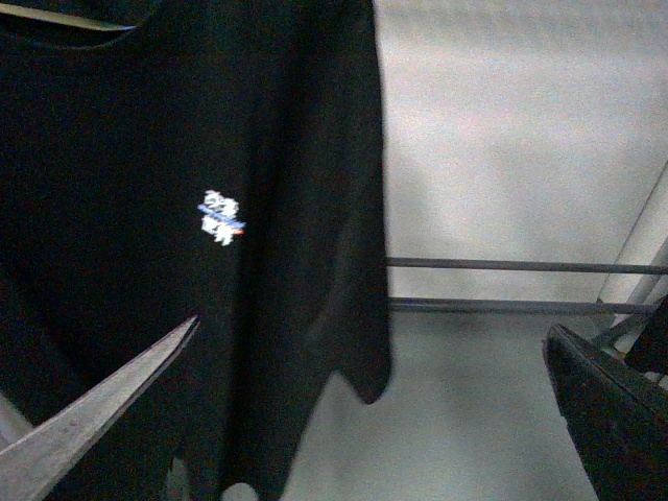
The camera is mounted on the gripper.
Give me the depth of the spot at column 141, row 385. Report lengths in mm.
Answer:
Looks like 73 mm.
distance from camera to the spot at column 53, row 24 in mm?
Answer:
Its depth is about 229 mm.
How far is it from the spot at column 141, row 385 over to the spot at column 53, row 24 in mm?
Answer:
Looks like 248 mm.
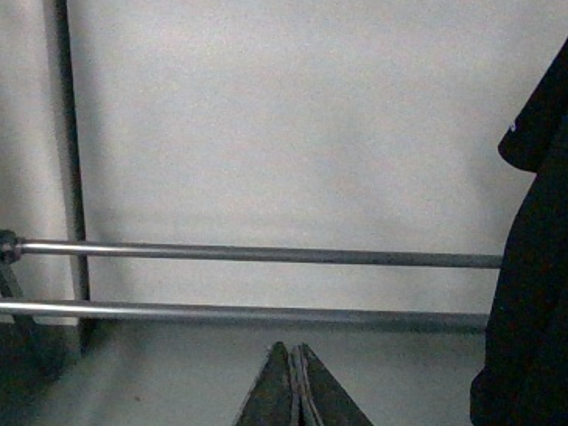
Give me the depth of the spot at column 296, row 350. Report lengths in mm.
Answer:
Looks like 95 mm.
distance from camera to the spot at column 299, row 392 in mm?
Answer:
Its depth is about 86 mm.
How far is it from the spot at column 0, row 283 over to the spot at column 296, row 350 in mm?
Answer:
Looks like 1132 mm.
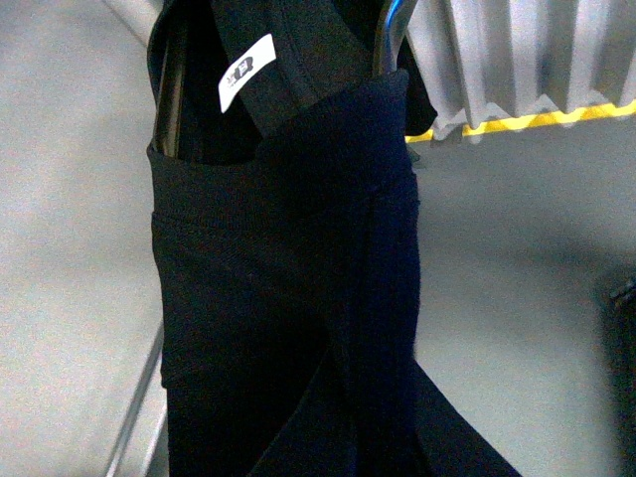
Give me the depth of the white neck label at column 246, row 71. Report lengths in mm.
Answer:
Looks like 136 mm.
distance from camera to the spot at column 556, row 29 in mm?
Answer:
Its depth is about 1158 mm.
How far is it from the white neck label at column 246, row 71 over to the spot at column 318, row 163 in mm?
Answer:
Looks like 84 mm.
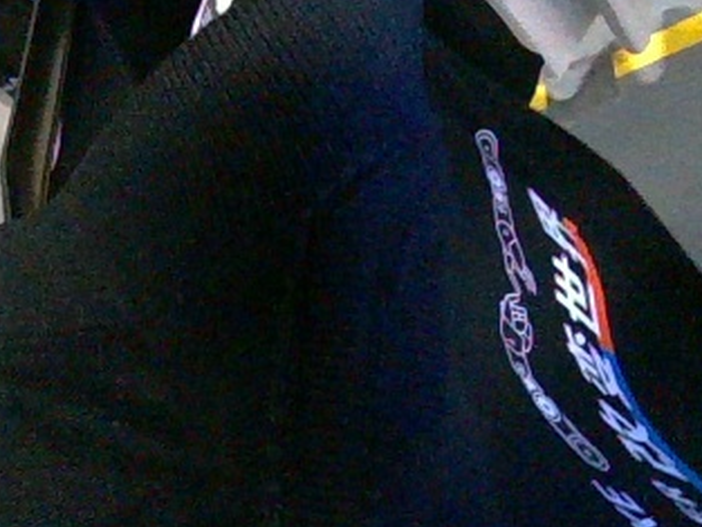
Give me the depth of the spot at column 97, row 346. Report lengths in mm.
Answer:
Looks like 120 mm.
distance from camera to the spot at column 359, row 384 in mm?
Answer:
Its depth is about 71 mm.
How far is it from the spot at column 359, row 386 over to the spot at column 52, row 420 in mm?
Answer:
Looks like 73 mm.
